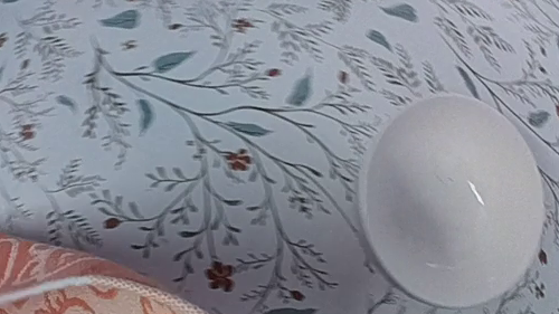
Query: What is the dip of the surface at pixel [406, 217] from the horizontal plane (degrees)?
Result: 18°
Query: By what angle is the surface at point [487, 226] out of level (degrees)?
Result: 64°
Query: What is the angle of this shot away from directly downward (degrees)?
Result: 16°
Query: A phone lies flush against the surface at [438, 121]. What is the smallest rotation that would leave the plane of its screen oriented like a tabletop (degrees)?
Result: 55°
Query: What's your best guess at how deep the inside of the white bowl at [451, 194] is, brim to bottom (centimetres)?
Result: 5.2 centimetres
